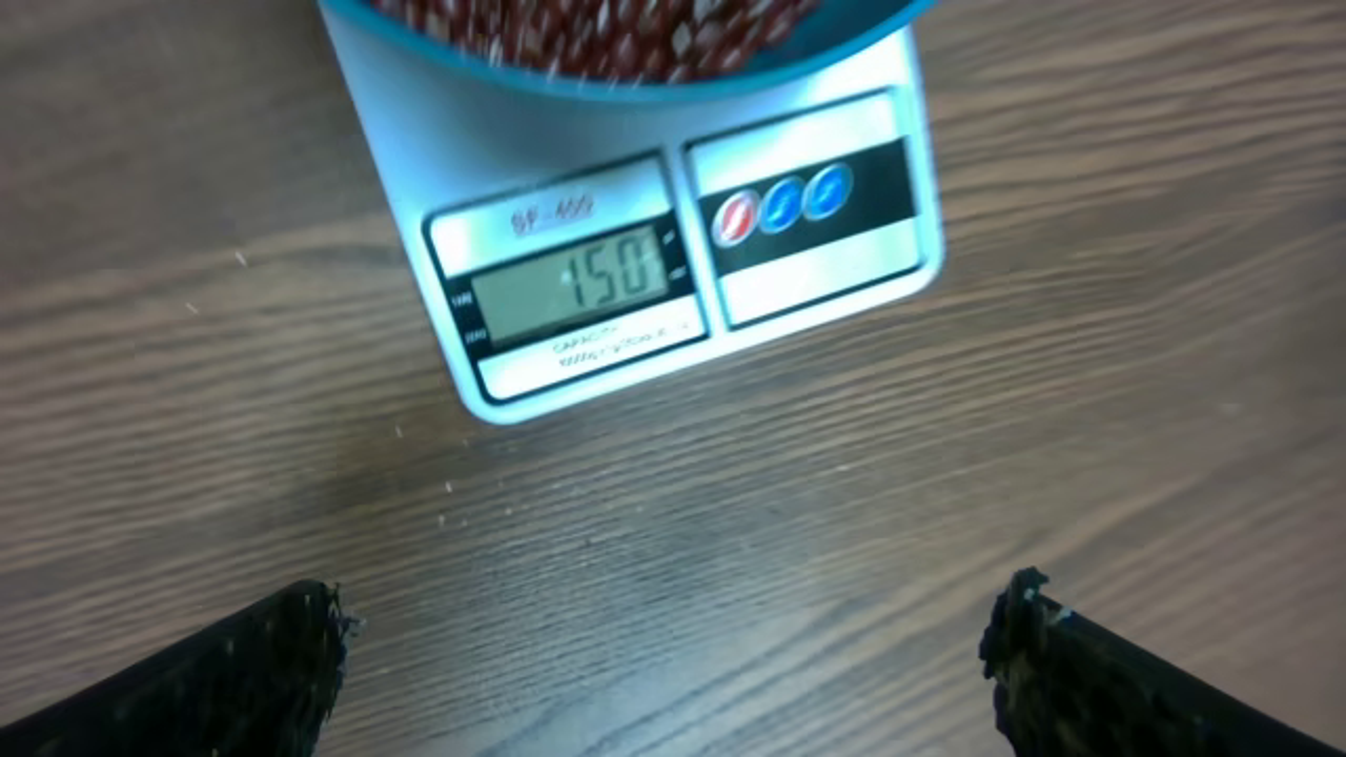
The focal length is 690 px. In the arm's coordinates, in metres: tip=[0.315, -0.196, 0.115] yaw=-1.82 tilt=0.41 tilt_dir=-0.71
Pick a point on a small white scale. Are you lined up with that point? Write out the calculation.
Small white scale: pixel (629, 295)
Spot straight below the gripper: (599, 450)
Offset right in the picture: about 0.007 m
Offset up in the picture: about 0.049 m
Picture right, in the arm's axes = (cos(yaw), sin(yaw)) = (cos(-1.82), sin(-1.82)) = (-0.247, -0.969)
Picture up, in the arm's axes = (-sin(yaw), cos(yaw)) = (0.969, -0.247)
Move = offset right * picture right + offset up * picture up = 0.007 * (-0.247, -0.969) + 0.049 * (0.969, -0.247) = (0.046, -0.019) m
New position = tip + move = (0.315, -0.196) + (0.046, -0.019) = (0.361, -0.215) m
Distance to move = sqrt(0.046^2 + (-0.019)^2) = 0.050 m
Lined up (within 0.02 m)? 0.050 >= 0.02, so no
